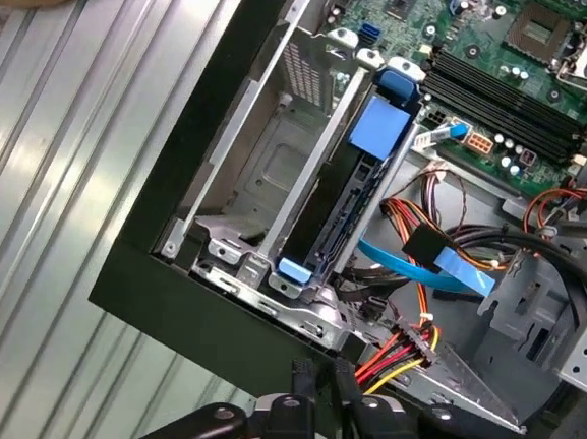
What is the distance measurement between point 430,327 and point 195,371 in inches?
9.85

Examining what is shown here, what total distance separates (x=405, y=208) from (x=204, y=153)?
16.2cm

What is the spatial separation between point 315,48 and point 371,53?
0.107 feet

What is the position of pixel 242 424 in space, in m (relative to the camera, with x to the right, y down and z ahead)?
(-0.013, 0.052, 0.102)

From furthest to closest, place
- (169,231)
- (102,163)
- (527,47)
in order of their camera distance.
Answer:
(102,163) > (527,47) > (169,231)

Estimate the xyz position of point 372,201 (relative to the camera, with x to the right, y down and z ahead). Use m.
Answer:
(0.041, -0.009, 0.210)

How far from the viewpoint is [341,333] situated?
0.19 m

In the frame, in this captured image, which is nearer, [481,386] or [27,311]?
[481,386]

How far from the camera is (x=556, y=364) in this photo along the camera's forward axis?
0.20 m

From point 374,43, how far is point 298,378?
291 mm

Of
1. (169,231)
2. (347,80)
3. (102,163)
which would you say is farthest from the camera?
(102,163)

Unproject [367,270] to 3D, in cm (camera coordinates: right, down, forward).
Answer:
(5.3, 3.6, 28.5)

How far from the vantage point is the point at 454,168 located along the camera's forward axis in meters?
0.34

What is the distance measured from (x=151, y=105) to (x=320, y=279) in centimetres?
25.5

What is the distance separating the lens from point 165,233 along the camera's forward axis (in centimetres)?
19.5

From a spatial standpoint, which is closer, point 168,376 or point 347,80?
point 347,80

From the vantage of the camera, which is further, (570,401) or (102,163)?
(102,163)

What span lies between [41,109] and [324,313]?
34.0 centimetres

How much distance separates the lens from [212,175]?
0.20 metres

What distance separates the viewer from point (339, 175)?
20.5 centimetres

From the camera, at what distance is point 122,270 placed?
19.4 cm

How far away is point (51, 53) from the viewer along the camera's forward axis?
375mm

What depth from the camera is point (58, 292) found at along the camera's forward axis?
382 mm
